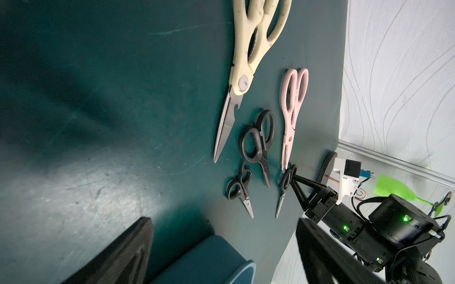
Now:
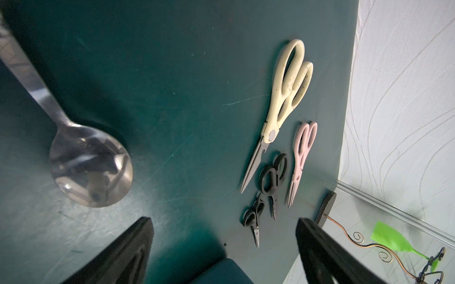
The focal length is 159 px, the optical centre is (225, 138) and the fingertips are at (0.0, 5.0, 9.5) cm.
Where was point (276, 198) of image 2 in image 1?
[265, 163]
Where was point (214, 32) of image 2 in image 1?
out of view
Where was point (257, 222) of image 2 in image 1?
[246, 193]
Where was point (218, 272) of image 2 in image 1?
[206, 250]
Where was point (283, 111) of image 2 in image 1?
[255, 49]
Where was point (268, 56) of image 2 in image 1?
out of view
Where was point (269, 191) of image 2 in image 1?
[255, 156]
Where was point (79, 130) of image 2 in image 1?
out of view
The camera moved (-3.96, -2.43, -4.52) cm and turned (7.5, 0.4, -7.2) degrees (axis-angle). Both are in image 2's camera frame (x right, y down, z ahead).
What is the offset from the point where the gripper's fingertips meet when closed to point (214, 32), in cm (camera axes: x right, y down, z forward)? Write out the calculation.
Match in image 1: out of view, so can't triangulate
Estimated depth ≈ 12.4 cm
Right of the camera ≈ -0.8 cm
Down from the camera ≈ -7.7 cm
Offset = (right, down, depth) - fingertips = (-0.8, -7.7, 12.4) - (0.0, 5.0, 9.5) = (-0.8, -12.7, 2.9) cm
If I closed now, would that point be between the fingertips? no
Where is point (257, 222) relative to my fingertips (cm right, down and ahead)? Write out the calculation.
Match in image 1: (246, 193)
Lens distortion: small
Without the rotation = (246, 193) rotated by (-7.5, -0.4, 7.2) degrees = (237, 220)
Parallax in x = 237 - 257 = -20 px
Pixels from centre = 237 - 225 = 12 px
Depth = (focal length × move right - pixels from centre × move ahead) / parallax = (159 × (-3.96) - 12 × (-4.52)) / (-20) = (-629.64 - (-54.24)) / (-20) = -575.4 / (-20) = 28.8 cm
Right of the camera ≈ 5.9 cm
Down from the camera ≈ 14.3 cm
Offset = (right, down, depth) - fingertips = (5.9, 14.3, 28.8) - (0.0, 5.0, 9.5) = (5.9, 9.3, 19.3) cm
If I closed now, would that point be between the fingertips? no
